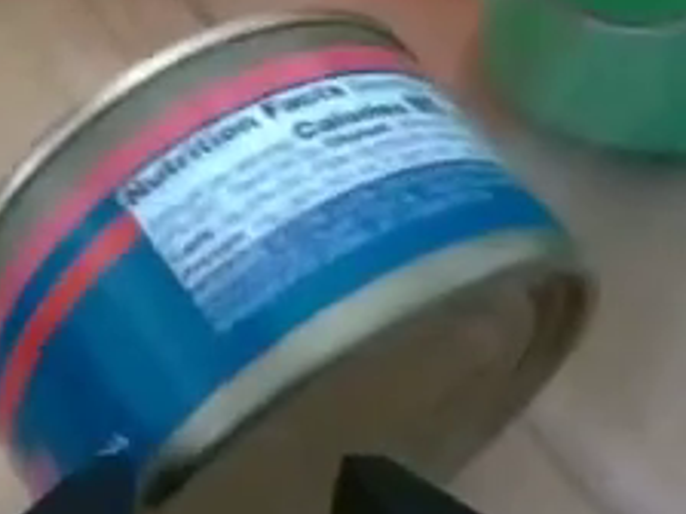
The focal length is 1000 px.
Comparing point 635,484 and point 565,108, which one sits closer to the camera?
point 635,484

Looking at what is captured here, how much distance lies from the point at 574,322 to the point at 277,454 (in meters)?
0.044

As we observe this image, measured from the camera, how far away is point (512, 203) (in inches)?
4.87

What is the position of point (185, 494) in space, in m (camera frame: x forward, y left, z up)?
(0.112, 0.018, -0.027)

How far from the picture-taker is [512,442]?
184 mm

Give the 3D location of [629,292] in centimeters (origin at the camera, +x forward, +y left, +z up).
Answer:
(20.9, -5.4, -0.7)

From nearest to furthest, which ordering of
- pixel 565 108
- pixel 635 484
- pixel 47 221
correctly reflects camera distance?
pixel 47 221, pixel 635 484, pixel 565 108

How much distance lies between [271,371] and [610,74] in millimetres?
132

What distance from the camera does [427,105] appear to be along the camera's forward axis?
0.130m

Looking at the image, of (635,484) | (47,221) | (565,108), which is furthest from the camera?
(565,108)

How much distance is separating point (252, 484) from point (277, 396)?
0.030 m

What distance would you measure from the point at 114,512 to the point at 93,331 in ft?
0.091

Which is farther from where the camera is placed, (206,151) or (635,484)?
(635,484)

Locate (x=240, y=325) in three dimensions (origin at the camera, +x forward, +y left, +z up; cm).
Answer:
(10.4, 1.1, -0.7)

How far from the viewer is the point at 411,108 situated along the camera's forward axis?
0.127m

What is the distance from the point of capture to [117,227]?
4.33 inches

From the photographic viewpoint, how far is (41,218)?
0.113 m

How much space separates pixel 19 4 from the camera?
267mm

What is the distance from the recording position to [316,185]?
11.3cm

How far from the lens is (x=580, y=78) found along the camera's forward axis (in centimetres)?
21.3

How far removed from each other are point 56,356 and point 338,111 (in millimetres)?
43

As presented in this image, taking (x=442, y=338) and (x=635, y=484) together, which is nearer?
(x=442, y=338)
